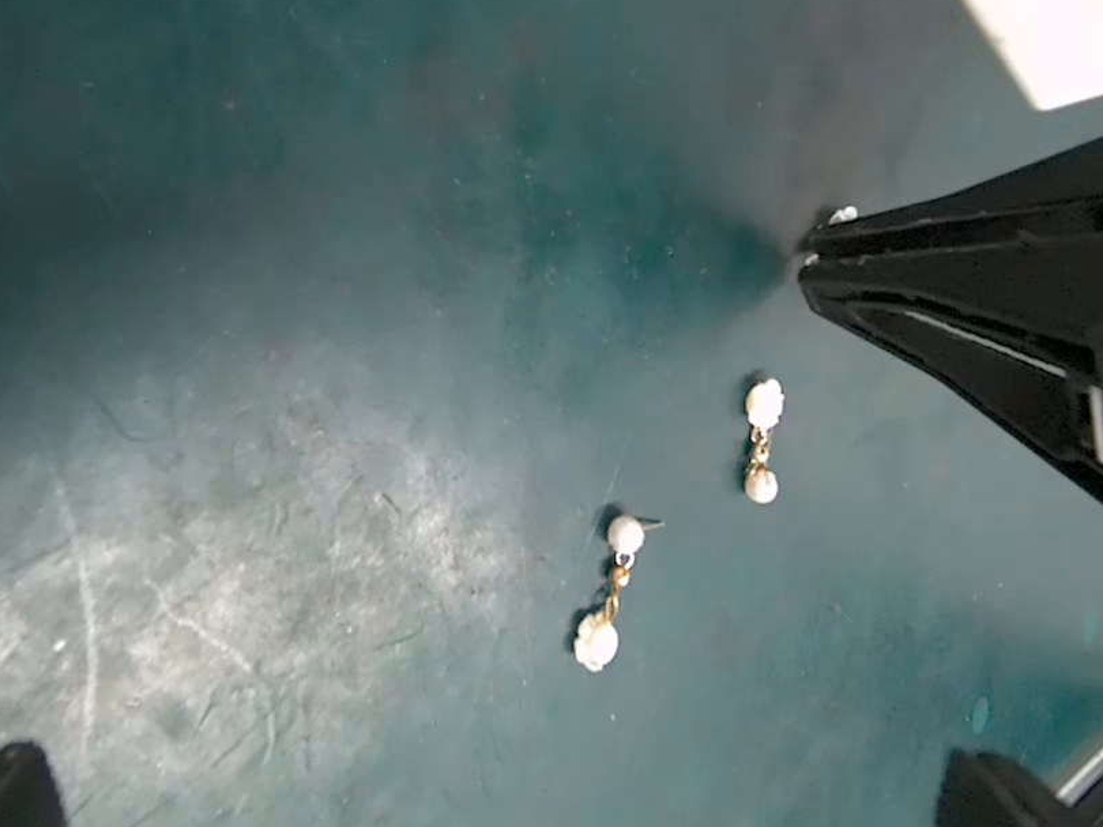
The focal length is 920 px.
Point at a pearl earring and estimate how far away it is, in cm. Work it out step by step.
Location: (764, 399)
Edge pixels: (762, 504), (764, 378)
Span in the image = sqrt((764 - 762)^2 + (504 - 378)^2) = 126 px
Physical span: about 3.0 cm
Distance = focal length * physical span / span in the image = 920 * 3.0 / 126 = 21.9 cm
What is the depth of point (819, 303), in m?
0.225
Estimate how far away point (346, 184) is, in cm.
15.9
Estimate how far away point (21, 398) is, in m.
0.133
